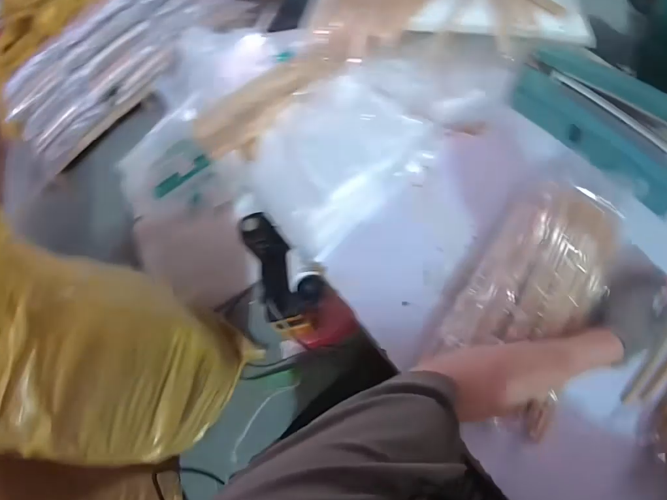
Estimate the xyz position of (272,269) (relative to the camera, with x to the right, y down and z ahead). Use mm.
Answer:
(-118, 38, 771)

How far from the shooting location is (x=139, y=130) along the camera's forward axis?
136.9cm

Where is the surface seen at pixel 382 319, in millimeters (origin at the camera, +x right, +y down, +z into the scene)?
(58, 84, 472)

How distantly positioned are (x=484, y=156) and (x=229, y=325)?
0.743m

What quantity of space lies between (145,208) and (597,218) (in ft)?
3.841

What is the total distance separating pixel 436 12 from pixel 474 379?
522 millimetres

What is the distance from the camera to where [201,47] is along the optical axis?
4.339 feet

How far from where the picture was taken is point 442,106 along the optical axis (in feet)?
1.796

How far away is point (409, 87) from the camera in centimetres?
55.5

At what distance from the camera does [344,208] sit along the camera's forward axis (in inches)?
21.68

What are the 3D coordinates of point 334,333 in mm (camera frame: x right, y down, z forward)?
(-1, 185, 879)

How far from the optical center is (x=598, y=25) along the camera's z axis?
1.120 m

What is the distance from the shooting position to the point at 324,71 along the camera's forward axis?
571 millimetres

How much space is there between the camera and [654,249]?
0.429 m

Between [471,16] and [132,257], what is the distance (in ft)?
3.758

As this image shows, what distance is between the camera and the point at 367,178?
0.556 meters
